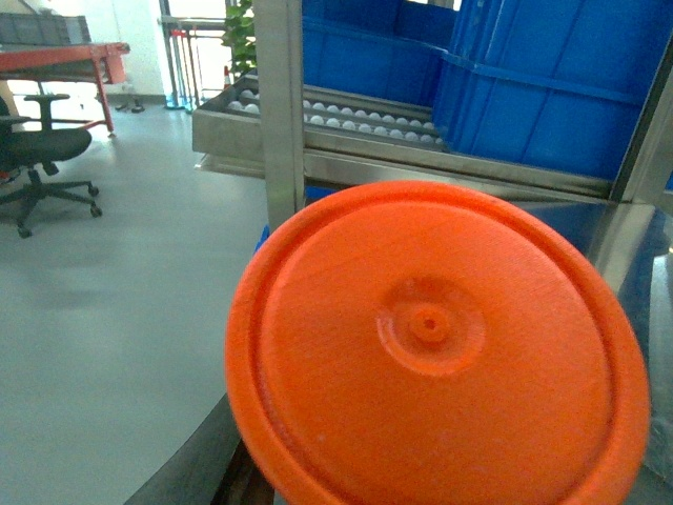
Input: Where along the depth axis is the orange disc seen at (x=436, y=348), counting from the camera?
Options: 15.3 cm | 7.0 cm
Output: 7.0 cm
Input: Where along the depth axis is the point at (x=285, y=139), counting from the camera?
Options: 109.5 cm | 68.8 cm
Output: 68.8 cm
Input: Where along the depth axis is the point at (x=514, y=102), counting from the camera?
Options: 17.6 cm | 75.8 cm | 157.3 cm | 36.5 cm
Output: 75.8 cm
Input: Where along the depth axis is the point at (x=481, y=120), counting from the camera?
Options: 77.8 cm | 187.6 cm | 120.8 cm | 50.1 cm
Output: 77.8 cm
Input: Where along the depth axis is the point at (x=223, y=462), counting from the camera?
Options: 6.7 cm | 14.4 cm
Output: 6.7 cm
